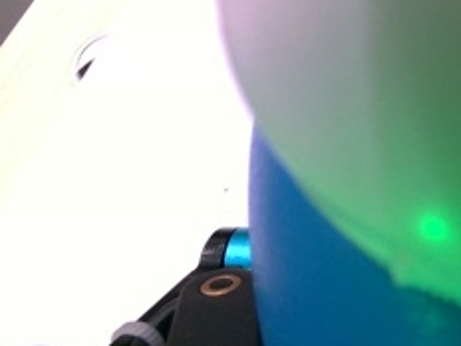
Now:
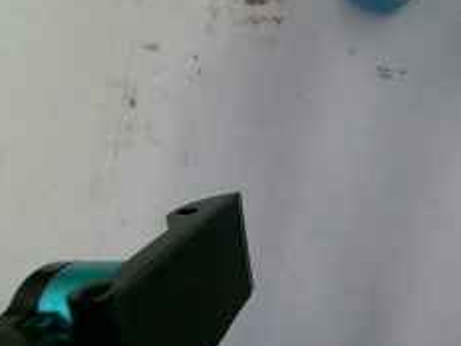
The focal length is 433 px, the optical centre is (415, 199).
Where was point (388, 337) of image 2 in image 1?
out of view
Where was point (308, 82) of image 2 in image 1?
out of view
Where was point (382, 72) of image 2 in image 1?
out of view
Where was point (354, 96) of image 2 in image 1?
out of view
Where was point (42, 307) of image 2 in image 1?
on the gripper
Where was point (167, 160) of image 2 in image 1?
out of view
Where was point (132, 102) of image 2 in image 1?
out of view
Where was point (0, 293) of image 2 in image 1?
out of view
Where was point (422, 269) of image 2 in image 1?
out of view
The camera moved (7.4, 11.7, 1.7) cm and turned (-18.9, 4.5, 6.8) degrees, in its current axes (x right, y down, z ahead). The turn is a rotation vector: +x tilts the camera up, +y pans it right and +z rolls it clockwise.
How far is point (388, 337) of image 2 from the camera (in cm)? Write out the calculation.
Match in image 1: out of view, so can't triangulate
Depth by eye: about 24.3 cm
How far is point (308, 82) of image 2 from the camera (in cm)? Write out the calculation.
Match in image 1: out of view, so can't triangulate
Depth by eye: about 23.6 cm
